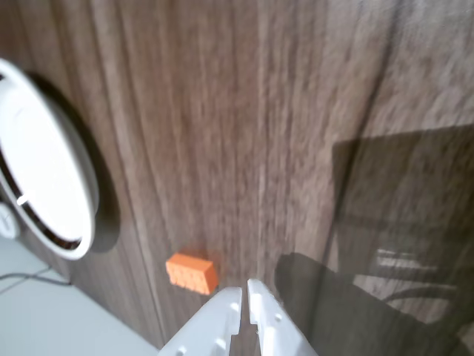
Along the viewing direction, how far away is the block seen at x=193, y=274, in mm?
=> I'd say 170 mm.
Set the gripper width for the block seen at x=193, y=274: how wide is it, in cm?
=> About 2.1 cm.
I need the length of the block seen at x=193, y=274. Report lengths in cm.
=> About 3.8 cm, I think.
